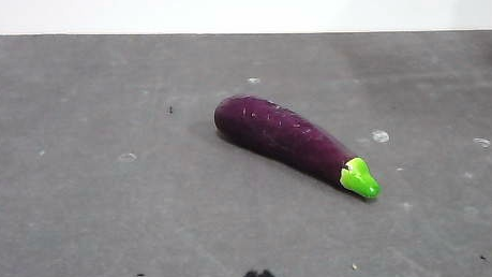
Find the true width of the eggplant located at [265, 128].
3.9 centimetres
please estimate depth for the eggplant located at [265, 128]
40.9 centimetres
